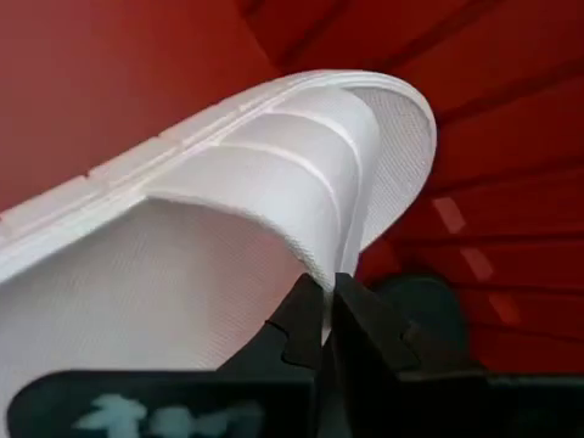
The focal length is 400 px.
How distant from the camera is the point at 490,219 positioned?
0.171m

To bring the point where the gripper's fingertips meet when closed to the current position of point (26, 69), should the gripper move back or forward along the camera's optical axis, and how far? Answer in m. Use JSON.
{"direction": "forward", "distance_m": 0.043}

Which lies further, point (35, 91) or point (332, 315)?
point (35, 91)

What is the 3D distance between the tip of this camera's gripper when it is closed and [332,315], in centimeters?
1.8

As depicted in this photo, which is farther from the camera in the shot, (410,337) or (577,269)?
(577,269)

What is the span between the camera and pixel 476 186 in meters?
0.167

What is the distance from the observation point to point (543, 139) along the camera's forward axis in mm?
136

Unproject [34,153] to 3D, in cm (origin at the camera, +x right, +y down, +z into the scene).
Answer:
(-10.0, -2.5, 15.1)

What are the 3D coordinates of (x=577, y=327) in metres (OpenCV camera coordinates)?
(0.125, 0.048, 0.173)

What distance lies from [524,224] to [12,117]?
207mm

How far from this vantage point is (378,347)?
0.065 m

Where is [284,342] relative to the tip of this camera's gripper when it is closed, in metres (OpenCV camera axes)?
(-0.010, 0.002, -0.043)

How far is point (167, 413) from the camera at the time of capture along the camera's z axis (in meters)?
0.035

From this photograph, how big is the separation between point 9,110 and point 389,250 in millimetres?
194

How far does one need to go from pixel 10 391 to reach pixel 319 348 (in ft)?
0.407

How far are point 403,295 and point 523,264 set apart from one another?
0.060m

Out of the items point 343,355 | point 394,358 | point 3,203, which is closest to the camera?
point 394,358

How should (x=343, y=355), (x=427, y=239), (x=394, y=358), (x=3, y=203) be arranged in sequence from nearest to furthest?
1. (x=394, y=358)
2. (x=343, y=355)
3. (x=3, y=203)
4. (x=427, y=239)

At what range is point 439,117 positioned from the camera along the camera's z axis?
15.9 centimetres

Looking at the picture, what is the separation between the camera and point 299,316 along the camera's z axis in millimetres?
76

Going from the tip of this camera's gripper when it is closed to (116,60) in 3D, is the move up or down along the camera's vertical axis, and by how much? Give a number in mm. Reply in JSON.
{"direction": "up", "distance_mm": 88}

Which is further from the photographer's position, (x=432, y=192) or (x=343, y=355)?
(x=432, y=192)

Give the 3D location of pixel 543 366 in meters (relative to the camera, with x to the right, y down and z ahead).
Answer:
(0.127, 0.075, 0.199)

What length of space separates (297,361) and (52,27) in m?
0.171

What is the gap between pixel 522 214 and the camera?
0.159 m

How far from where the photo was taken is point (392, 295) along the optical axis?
0.686 ft

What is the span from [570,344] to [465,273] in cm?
5.4
